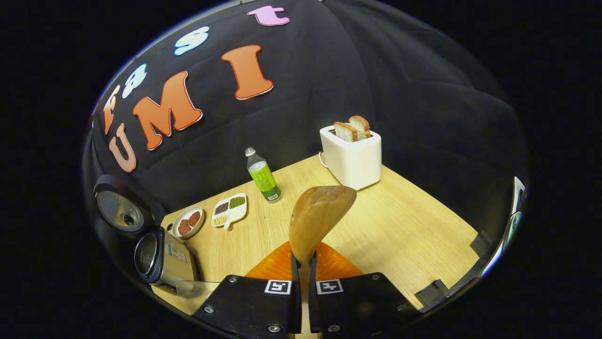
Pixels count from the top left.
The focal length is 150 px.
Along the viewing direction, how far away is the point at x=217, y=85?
44.4cm
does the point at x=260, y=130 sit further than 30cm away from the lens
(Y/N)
Y
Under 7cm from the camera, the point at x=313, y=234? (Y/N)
N
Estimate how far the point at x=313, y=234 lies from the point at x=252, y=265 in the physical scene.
31.3cm
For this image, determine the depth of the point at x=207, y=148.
56.9cm
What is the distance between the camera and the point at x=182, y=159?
54.3cm
